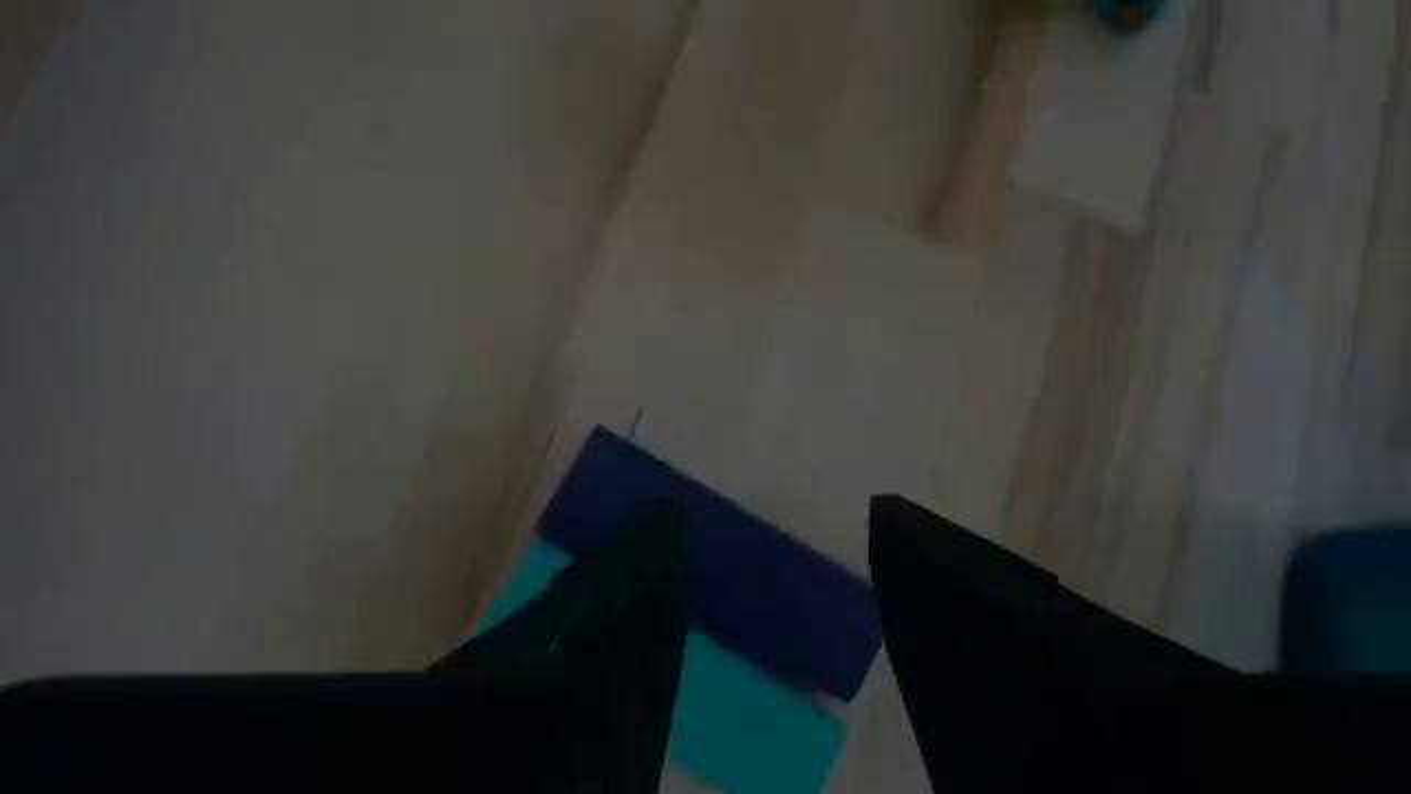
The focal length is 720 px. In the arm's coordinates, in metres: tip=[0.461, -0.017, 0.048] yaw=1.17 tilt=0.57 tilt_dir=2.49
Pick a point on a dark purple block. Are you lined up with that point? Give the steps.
Dark purple block: at (777, 603)
Where the gripper would land: (731, 528)
Offset right in the picture: about 0.010 m
Offset up in the picture: about -0.015 m
Picture right, in the arm's axes = (cos(yaw), sin(yaw)) = (cos(1.17), sin(1.17)) = (0.390, 0.921)
Picture up, in the arm's axes = (-sin(yaw), cos(yaw)) = (-0.921, 0.390)
Move = offset right * picture right + offset up * picture up = 0.010 * (0.390, 0.921) + (-0.015) * (-0.921, 0.390) = (0.018, 0.003) m
Target = tip + move = (0.461, -0.017) + (0.018, 0.003) = (0.479, -0.014) m
Length of the move = sqrt(0.018^2 + 0.003^2) = 0.018 m
Lined up (within 0.02 m)? 0.018 < 0.02, so yes
